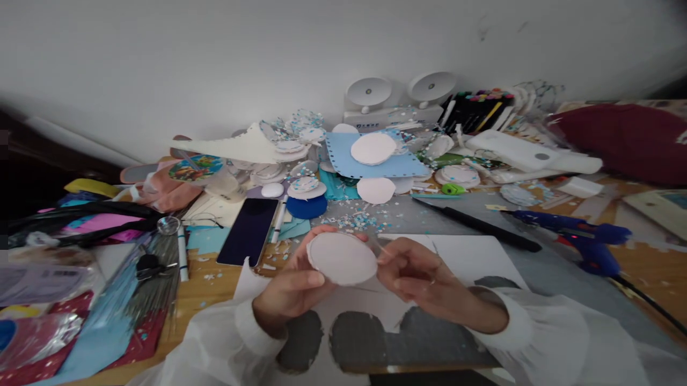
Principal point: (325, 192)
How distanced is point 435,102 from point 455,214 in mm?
366

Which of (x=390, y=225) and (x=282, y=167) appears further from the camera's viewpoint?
(x=282, y=167)

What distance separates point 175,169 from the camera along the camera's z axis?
28.6cm

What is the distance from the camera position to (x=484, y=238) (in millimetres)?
279

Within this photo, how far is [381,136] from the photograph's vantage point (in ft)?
1.06

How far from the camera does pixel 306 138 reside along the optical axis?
0.36 m

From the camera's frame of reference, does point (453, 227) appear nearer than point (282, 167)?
Yes

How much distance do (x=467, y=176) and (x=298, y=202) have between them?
0.36m

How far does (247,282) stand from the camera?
0.852ft

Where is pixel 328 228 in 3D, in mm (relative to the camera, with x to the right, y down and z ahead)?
(4, 56, 200)

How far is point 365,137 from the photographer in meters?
0.33

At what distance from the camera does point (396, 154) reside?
0.36 metres

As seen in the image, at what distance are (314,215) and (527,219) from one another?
1.180ft

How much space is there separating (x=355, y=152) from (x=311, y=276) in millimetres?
285

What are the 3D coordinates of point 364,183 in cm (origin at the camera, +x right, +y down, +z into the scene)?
(7.6, -2.4, 33.2)

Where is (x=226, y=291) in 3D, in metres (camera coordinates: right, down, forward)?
(-0.156, 0.206, 0.266)

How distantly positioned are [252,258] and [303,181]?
0.693 feet

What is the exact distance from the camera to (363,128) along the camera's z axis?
0.44 meters

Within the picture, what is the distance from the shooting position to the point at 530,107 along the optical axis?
36.4 cm

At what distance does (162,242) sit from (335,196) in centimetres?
35.8

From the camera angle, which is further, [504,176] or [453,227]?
[504,176]
